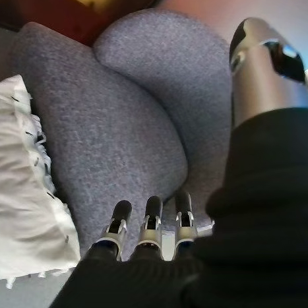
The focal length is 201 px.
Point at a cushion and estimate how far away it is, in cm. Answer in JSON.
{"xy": [5, 196], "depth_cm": 33.9}
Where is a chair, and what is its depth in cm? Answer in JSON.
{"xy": [124, 123], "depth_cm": 58.1}
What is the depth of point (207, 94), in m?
0.851
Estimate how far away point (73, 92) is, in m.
0.483
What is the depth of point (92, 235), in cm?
40.8
